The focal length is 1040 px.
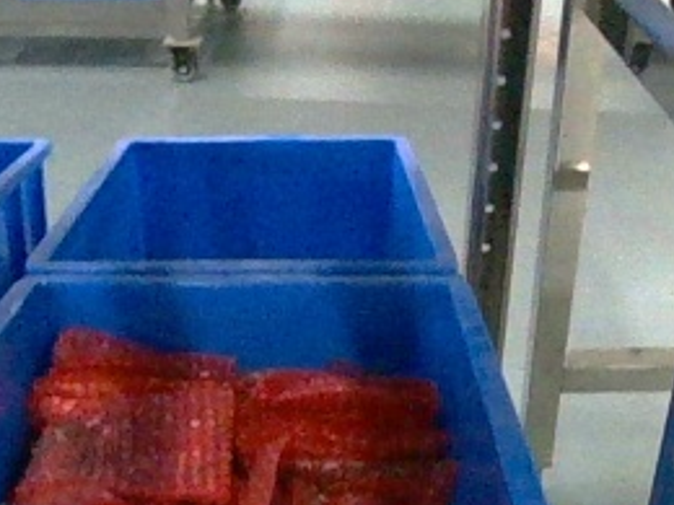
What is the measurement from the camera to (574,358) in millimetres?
1141

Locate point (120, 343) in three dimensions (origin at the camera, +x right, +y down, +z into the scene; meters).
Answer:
(-0.161, 0.069, 0.775)

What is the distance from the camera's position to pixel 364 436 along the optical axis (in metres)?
0.719

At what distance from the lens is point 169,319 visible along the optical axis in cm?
80.4

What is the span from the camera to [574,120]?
1035 millimetres

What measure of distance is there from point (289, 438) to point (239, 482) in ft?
0.147

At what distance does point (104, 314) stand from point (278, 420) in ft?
0.567

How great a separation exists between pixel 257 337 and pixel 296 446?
131mm

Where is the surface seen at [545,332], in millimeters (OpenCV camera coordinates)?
(218, 86, 1093)

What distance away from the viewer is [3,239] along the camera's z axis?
3.545 ft

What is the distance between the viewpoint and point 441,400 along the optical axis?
73.5 cm

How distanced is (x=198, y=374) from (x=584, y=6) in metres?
0.487

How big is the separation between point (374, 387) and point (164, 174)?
0.597 meters

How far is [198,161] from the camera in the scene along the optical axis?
1.248m

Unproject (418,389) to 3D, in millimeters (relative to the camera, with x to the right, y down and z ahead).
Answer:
(57, 99, 738)

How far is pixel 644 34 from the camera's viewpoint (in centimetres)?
78.4

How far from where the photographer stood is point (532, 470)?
0.538 m
